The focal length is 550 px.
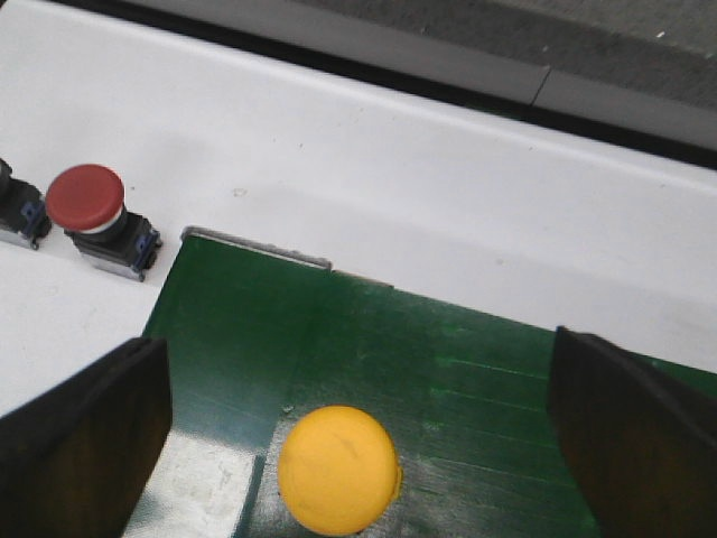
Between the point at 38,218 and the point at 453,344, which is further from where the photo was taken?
the point at 38,218

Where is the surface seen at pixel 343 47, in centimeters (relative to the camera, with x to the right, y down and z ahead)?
(-1.2, -14.5, 40.6)

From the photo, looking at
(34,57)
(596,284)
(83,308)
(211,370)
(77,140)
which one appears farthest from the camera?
(34,57)

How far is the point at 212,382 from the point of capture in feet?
0.824

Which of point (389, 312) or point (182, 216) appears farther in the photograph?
point (182, 216)

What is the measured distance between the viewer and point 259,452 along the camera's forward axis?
0.240 m

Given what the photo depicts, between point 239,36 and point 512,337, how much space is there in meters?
0.308

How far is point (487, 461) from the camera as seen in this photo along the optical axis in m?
0.244

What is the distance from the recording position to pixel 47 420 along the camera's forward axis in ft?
0.228

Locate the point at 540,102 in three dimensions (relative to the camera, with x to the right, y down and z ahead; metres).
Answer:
(0.133, -0.104, 0.405)

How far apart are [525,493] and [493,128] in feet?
0.850

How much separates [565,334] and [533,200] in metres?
0.298

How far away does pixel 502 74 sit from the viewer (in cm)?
38.7

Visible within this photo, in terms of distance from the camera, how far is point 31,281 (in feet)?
1.107

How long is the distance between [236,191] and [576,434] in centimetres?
31.0

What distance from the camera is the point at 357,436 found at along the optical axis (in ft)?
0.605

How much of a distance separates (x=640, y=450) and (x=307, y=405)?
0.188 meters

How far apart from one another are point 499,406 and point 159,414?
19.2 centimetres

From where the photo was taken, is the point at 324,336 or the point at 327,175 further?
the point at 327,175

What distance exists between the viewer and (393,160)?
39.1 cm

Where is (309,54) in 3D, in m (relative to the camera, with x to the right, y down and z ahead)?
(-0.038, -0.145, 0.421)

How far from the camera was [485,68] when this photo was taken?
1.265 feet

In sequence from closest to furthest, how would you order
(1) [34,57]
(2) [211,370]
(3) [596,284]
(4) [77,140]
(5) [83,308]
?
1. (2) [211,370]
2. (5) [83,308]
3. (3) [596,284]
4. (4) [77,140]
5. (1) [34,57]
